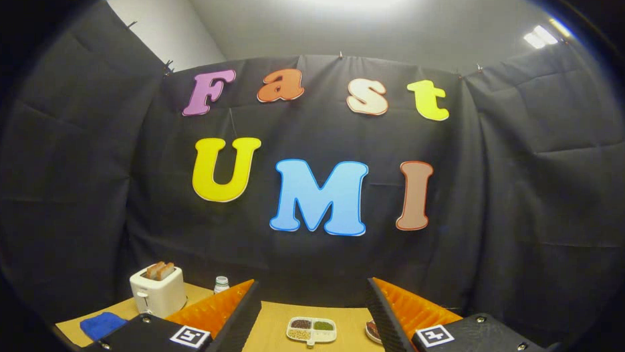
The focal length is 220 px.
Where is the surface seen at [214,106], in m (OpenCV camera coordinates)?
(-0.421, -0.354, 0.846)

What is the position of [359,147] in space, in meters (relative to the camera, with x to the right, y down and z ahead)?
(0.167, -0.118, 0.760)

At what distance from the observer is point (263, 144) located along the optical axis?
786 mm

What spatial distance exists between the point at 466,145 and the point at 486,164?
122mm

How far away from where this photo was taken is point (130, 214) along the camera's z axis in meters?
0.756

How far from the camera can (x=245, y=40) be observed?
1.855m

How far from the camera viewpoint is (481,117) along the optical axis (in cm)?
69.3

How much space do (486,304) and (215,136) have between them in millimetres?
1303

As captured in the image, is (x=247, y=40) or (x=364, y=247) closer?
(x=364, y=247)

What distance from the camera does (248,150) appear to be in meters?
0.783

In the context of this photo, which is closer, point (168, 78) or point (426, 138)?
point (426, 138)

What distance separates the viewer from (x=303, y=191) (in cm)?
74.1

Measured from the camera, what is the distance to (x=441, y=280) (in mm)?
645

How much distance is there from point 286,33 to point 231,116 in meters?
1.608

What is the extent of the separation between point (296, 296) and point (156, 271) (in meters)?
0.503

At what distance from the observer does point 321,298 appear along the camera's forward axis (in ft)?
2.240

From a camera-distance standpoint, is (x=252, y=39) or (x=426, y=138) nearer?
(x=426, y=138)

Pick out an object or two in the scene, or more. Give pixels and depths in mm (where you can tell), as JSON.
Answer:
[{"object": "small bottle", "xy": [222, 284], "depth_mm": 513}, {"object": "cream toaster", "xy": [158, 292], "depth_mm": 414}, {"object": "blue cloth", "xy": [101, 325]}]
